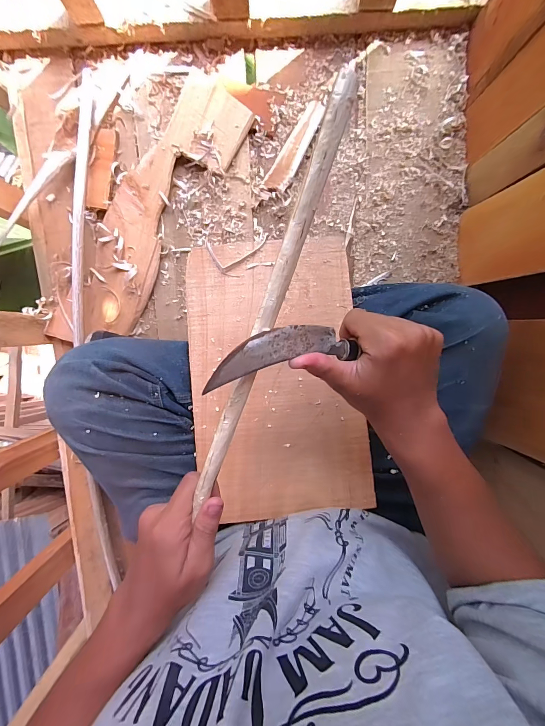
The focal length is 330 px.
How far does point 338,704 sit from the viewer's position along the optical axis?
17.7 cm

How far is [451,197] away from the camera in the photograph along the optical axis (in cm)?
53.3

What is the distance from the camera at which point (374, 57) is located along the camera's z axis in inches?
20.37

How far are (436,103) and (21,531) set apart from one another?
2082 millimetres

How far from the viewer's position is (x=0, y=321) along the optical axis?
1.562 ft

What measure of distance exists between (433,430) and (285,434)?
0.163 m

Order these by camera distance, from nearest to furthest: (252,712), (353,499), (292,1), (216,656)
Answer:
(252,712), (216,656), (353,499), (292,1)

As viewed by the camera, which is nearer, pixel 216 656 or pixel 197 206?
pixel 216 656

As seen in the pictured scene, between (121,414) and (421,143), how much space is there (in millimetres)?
586

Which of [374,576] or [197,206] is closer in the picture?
[374,576]

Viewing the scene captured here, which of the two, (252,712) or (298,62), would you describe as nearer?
(252,712)

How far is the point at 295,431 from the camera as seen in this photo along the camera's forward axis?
0.381m

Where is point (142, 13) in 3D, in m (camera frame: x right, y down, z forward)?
(-0.184, -0.490, 0.473)

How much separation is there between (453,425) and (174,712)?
1.159 feet

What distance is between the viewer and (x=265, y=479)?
0.371 m

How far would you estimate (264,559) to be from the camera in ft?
0.972

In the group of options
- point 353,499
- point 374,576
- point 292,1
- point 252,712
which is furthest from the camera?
point 292,1

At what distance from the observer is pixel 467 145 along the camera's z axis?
52.5 centimetres

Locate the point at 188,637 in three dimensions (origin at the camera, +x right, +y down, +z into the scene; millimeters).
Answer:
(-61, 200, 231)

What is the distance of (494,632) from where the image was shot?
0.238 m

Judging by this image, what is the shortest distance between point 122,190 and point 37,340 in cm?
28.3

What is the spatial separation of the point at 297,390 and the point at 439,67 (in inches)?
21.40

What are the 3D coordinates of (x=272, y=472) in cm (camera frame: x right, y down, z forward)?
(0.0, 12.6, 37.2)
